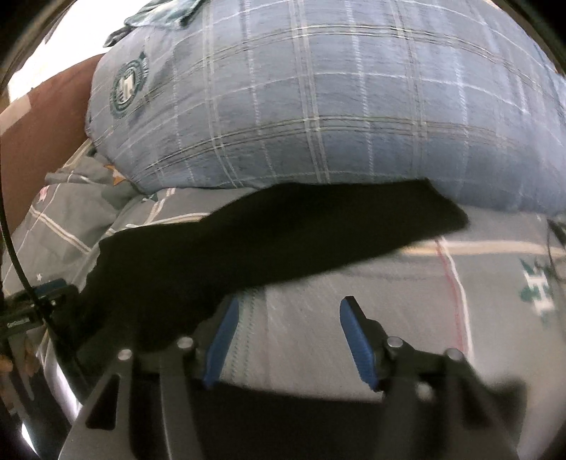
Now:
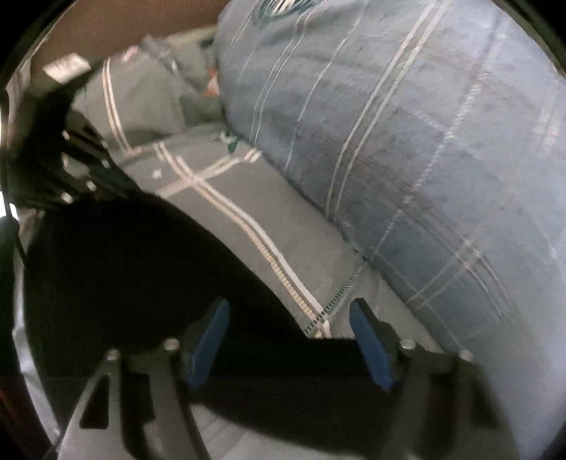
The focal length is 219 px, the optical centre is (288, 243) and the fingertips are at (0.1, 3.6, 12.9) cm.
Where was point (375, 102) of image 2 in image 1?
[210, 104]
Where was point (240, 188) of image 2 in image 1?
[178, 209]
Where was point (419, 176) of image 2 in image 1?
[255, 116]
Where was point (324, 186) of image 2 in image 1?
[220, 169]
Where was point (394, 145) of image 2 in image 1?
[233, 114]
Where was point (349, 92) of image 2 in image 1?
[195, 111]
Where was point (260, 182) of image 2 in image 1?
[186, 199]
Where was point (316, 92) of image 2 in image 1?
[179, 126]
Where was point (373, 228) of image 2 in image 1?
[260, 164]
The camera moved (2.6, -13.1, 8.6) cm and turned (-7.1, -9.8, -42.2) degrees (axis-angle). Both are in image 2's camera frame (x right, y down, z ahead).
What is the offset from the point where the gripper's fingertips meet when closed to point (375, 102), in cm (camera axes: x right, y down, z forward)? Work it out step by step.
Match in image 1: (210, 104)
Lens distortion: too large to triangulate
Estimated depth ≈ 18.2 cm
Right of the camera ≈ 9.2 cm
Down from the camera ≈ -14.9 cm
From the fingertips = (right, down, depth) - fingertips = (9.2, -14.9, 18.2) - (0.1, 3.6, 12.9) = (9.1, -18.5, 5.3) cm
Between the fingers? no
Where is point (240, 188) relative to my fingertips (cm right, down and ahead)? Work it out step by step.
Match in image 1: (178, 209)
Lens distortion: too large to triangulate
Estimated depth ≈ 25.8 cm
Right of the camera ≈ -5.8 cm
Down from the camera ≈ -6.7 cm
From the fingertips = (right, down, depth) - fingertips = (-5.8, -6.7, 25.8) - (0.1, 3.6, 12.9) = (-5.9, -10.3, 12.9) cm
Between the fingers? no
